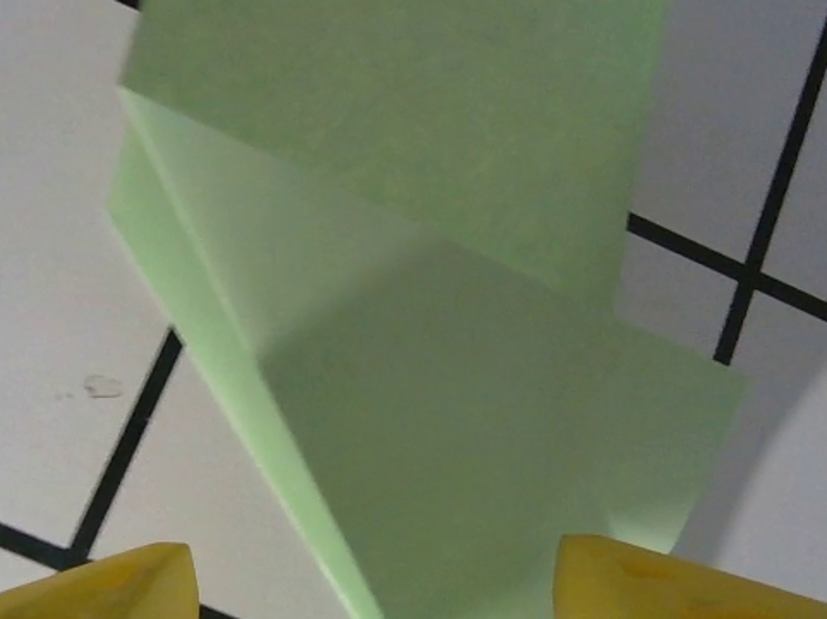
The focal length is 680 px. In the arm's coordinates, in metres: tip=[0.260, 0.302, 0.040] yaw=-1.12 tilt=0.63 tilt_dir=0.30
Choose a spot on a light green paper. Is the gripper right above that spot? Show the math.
Light green paper: pixel (448, 62)
Going straight down, the gripper lands at: (354, 544)
Gap right in the picture ≈ 0.019 m
Gap up in the picture ≈ 0.091 m
Picture right, in the arm's axes = (cos(yaw), sin(yaw)) = (cos(-1.12), sin(-1.12)) = (0.436, -0.900)
Picture up, in the arm's axes = (-sin(yaw), cos(yaw)) = (0.900, 0.436)
Move = gap right × picture right + gap up × picture up = 0.019 × (0.436, -0.900) + 0.091 × (0.900, 0.436) = (0.090, 0.023) m
New position = tip + move = (0.260, 0.302) + (0.090, 0.023) = (0.350, 0.325) m
Distance to move = √(0.090² + 0.023²) = 0.093 m
Lined up (within 0.02 m)? 0.093 ≥ 0.02, so no
